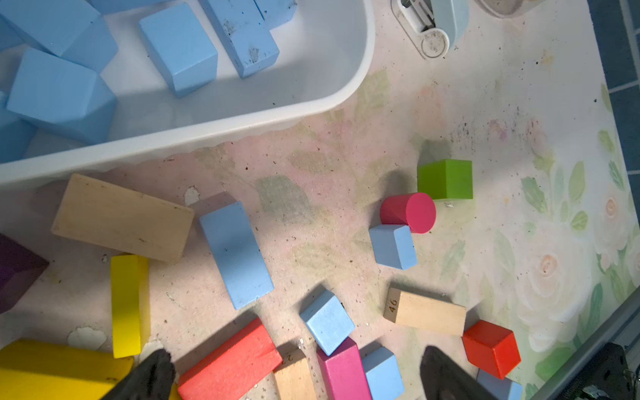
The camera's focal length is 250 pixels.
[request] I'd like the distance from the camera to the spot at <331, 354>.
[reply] 185 mm
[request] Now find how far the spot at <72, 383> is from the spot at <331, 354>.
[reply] 150 mm
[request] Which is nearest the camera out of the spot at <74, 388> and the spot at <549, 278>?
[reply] the spot at <74, 388>
